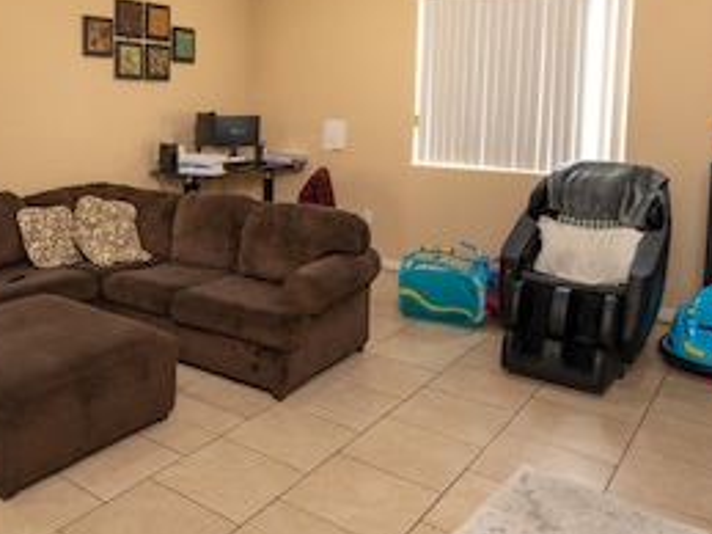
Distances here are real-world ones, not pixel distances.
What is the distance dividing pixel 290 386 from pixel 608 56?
121 inches

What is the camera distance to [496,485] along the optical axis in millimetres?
3045

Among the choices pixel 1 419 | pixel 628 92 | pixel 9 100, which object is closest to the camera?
pixel 1 419

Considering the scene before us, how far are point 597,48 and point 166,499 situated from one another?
13.0 feet

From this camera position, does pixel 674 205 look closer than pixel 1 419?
No

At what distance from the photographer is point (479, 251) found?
17.9 ft

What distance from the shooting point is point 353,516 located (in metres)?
2.72

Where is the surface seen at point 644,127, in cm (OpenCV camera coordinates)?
(173, -93, 492)

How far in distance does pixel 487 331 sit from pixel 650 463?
155cm

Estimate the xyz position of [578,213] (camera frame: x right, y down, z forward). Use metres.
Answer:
(1.23, -0.37, 4.58)

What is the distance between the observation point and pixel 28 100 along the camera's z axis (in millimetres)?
4122

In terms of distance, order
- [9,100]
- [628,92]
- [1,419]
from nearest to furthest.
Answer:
[1,419]
[9,100]
[628,92]

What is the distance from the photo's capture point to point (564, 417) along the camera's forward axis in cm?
371

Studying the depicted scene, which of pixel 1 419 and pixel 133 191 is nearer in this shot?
pixel 1 419

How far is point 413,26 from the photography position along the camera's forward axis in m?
5.40

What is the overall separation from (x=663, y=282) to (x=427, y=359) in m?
1.62

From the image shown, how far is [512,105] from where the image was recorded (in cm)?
529

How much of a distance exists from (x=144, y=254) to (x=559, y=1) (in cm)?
327

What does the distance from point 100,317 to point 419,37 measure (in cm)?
349

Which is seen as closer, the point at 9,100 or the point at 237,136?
the point at 9,100

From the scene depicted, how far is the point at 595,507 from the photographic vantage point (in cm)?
298

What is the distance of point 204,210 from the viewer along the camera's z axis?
4.27 metres

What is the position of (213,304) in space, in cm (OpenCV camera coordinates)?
(-75, 18, 360)
